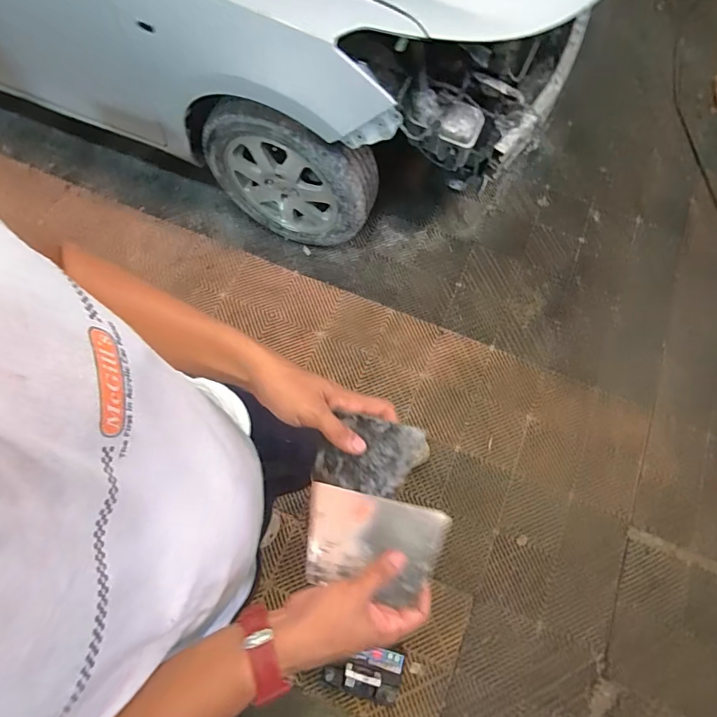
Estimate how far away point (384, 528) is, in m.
0.458
